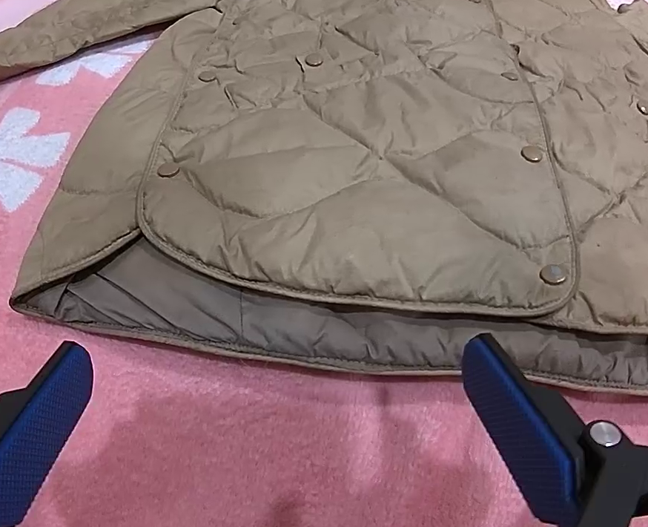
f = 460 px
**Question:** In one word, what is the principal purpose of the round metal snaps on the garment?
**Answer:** Fastening

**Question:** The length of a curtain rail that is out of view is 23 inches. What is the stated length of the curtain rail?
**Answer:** 23 inches

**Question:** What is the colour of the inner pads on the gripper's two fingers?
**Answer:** Dark blue

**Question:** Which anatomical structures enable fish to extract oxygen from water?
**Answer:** Fish extract oxygen from water by means of their gills.

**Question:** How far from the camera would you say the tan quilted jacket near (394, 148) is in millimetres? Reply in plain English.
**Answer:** That's 242 millimetres.

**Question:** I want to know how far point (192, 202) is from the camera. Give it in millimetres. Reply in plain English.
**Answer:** Estimated at 219 millimetres.

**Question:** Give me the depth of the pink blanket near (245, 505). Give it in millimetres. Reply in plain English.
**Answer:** Maybe 169 millimetres.

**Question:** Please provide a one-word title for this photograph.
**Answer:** Jacket

